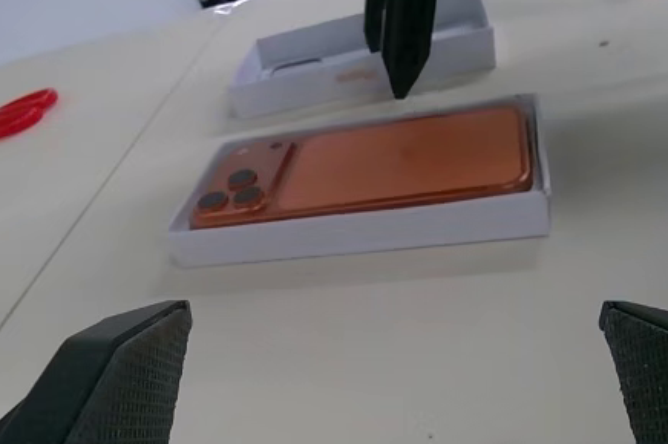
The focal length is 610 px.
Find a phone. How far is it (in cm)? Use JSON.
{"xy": [471, 153], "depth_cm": 26.6}
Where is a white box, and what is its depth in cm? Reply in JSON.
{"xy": [267, 80], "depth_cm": 40.6}
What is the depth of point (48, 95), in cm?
58.3
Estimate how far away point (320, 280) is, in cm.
26.0
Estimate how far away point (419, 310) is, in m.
0.230
